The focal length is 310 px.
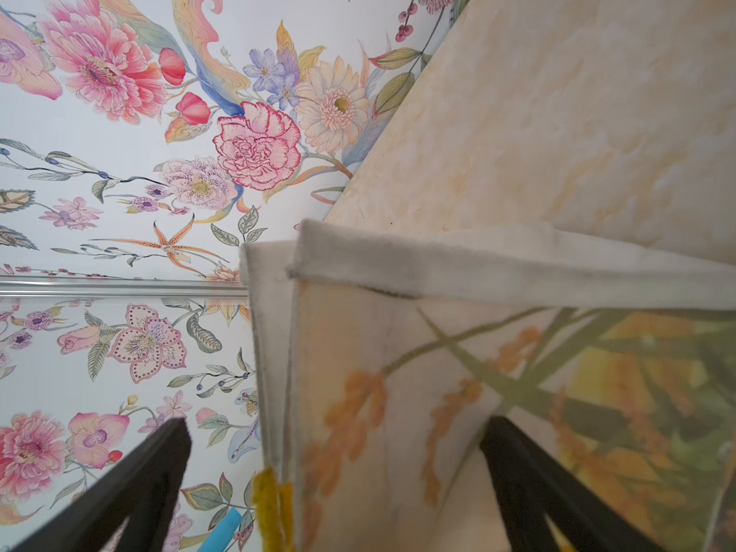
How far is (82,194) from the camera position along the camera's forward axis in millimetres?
430

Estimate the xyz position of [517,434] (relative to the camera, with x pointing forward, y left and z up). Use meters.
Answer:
(0.090, -0.040, -0.040)

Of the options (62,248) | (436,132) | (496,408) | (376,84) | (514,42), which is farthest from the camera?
(62,248)

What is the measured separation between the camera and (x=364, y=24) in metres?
0.341

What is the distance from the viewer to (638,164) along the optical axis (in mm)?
210

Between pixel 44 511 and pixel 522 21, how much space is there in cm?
91.1

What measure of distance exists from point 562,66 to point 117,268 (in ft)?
2.570

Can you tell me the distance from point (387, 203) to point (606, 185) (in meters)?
0.246

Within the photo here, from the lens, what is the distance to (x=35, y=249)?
0.501m

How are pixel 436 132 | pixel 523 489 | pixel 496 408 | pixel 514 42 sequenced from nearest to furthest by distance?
pixel 523 489 < pixel 496 408 < pixel 514 42 < pixel 436 132

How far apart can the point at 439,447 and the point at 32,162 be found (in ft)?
1.900

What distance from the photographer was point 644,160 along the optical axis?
0.682 feet

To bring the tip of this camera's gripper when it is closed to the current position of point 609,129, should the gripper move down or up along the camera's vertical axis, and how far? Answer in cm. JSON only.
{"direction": "up", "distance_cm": 14.0}

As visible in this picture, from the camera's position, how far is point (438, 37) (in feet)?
1.239

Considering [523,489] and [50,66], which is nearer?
[523,489]

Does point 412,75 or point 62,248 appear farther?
point 62,248

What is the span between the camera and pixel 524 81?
0.272 m

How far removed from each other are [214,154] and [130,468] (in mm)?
455

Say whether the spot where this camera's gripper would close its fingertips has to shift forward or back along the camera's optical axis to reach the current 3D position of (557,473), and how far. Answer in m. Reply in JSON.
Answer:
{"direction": "back", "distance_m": 0.019}

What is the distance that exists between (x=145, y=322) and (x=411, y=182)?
0.656m

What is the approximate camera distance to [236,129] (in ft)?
1.334

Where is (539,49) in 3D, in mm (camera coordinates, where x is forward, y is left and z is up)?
(263, -139, 174)

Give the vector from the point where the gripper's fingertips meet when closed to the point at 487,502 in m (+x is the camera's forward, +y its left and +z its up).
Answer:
(0.004, -0.045, -0.016)

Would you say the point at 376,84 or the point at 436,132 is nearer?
the point at 436,132

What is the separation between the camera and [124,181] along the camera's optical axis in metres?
0.429

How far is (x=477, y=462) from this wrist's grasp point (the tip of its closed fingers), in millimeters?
43

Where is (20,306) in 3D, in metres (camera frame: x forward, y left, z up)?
(0.551, 0.701, -0.059)
